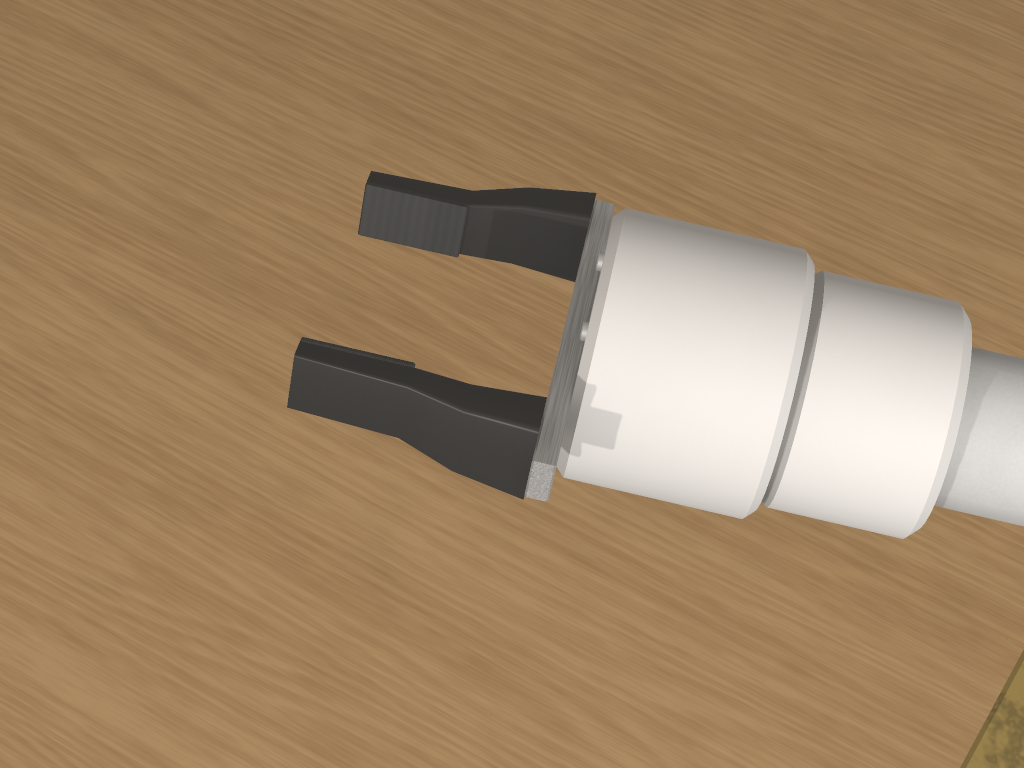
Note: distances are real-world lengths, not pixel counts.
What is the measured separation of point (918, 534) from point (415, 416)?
54.83 inches

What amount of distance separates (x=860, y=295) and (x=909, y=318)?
14mm

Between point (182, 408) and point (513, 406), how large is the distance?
4.693ft

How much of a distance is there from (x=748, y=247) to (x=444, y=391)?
8.9 centimetres

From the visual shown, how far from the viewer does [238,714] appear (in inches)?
69.21

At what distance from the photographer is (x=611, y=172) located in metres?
2.108

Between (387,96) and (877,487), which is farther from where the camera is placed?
(387,96)

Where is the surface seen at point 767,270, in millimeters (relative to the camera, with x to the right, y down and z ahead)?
(65, -29, 553)

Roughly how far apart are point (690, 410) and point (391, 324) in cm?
145.9

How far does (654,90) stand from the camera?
7.128ft

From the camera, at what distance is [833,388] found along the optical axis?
1.789 feet

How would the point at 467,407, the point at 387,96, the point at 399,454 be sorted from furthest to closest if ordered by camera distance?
the point at 387,96, the point at 399,454, the point at 467,407

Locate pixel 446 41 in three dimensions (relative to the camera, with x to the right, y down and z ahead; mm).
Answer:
(-66, -345, 2205)

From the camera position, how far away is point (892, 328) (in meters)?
0.552

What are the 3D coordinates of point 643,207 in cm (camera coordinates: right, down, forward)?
(12.5, -16.8, 208.3)

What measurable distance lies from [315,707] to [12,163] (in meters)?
0.659

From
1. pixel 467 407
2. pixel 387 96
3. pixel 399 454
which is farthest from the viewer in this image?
pixel 387 96

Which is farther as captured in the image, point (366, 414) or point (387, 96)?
point (387, 96)

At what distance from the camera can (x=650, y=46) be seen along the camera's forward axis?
2208 millimetres

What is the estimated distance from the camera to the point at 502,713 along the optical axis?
1764 millimetres

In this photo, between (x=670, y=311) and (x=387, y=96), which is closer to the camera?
(x=670, y=311)

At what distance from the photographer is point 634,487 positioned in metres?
0.566

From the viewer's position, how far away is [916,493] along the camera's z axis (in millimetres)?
551
